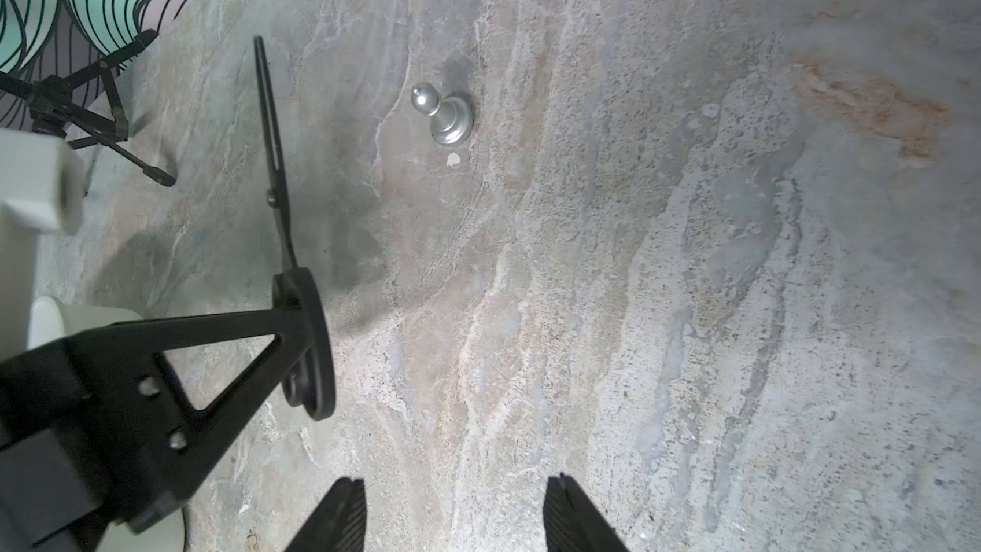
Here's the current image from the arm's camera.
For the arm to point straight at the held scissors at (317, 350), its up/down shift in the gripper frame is 2.6 cm down.
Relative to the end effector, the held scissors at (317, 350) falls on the left.
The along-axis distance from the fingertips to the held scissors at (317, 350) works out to 9.0 cm.
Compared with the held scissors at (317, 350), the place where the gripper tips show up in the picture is lower.
